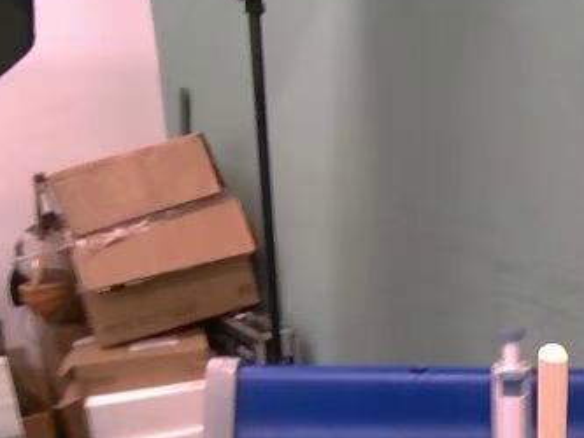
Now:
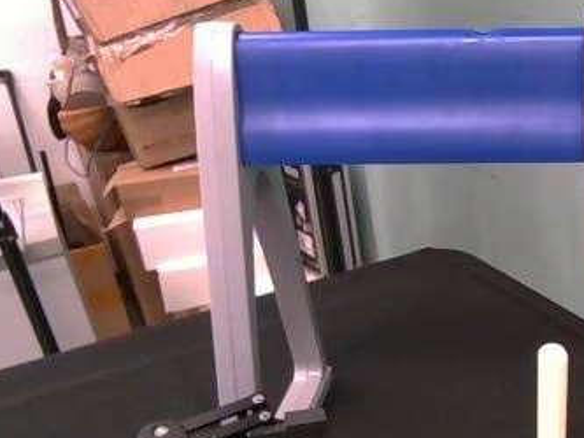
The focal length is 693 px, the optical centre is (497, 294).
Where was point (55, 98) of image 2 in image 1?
[19, 273]
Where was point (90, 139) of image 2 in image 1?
[49, 311]
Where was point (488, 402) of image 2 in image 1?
out of view
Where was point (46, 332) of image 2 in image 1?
out of view
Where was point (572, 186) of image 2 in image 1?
hidden
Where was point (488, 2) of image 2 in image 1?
[432, 233]
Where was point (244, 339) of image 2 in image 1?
out of view
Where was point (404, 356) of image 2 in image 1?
out of view
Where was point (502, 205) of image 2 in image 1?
hidden
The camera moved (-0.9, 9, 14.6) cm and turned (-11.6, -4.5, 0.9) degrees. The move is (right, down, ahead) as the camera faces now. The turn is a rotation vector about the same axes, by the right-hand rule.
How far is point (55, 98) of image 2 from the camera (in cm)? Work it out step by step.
Match in image 1: (19, 273)
Lens distortion: too large to triangulate
Estimated depth ≈ 192.8 cm
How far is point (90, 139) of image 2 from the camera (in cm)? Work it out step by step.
Match in image 1: (49, 311)
Lens distortion: too large to triangulate
Estimated depth ≈ 182.5 cm
